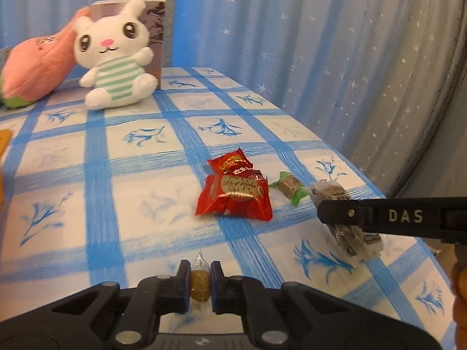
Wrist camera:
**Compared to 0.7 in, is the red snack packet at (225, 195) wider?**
Yes.

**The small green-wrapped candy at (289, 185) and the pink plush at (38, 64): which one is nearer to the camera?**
Closer: the small green-wrapped candy

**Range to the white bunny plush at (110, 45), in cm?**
That's 29.7 cm.

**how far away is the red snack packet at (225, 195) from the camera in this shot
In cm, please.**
The depth is 21.3 cm.

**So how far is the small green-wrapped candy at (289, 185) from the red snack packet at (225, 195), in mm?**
roughly 85 mm

